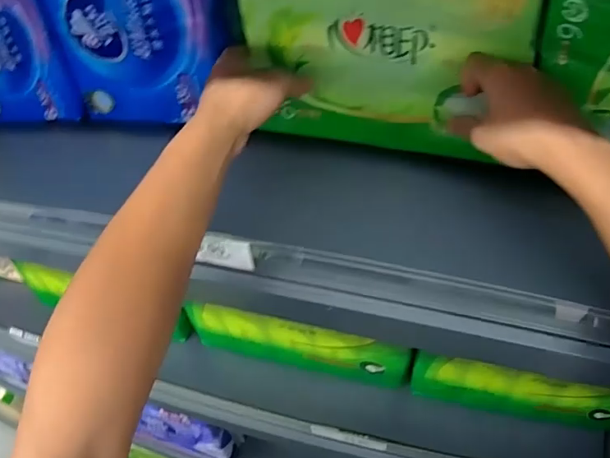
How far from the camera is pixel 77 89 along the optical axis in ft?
1.88

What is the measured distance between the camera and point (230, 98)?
349 mm

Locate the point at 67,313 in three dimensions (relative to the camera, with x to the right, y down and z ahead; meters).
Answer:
(-0.124, 0.041, 0.240)

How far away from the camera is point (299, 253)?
40.0cm

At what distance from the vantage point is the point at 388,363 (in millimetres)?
650

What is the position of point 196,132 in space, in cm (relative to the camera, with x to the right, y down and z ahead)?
(-7.1, -6.6, 32.8)

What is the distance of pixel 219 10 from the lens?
1.510 ft

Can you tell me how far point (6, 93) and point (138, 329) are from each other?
0.55 m

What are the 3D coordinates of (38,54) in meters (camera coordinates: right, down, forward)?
(-0.327, -0.230, 0.543)

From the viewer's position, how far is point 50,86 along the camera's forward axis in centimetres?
57.8

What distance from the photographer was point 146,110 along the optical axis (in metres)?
0.57

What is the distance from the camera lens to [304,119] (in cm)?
49.6

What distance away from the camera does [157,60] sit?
508mm
